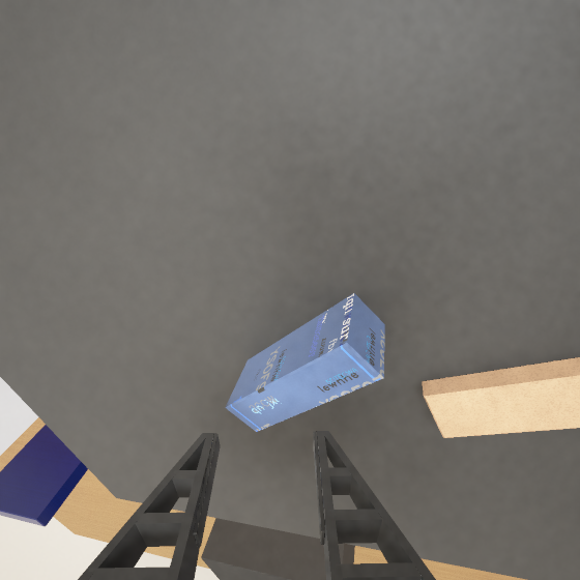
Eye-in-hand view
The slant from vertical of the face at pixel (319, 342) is 0°.
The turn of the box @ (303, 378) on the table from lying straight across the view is 46°.
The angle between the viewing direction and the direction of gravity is 37°.
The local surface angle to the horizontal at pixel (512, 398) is 0°.
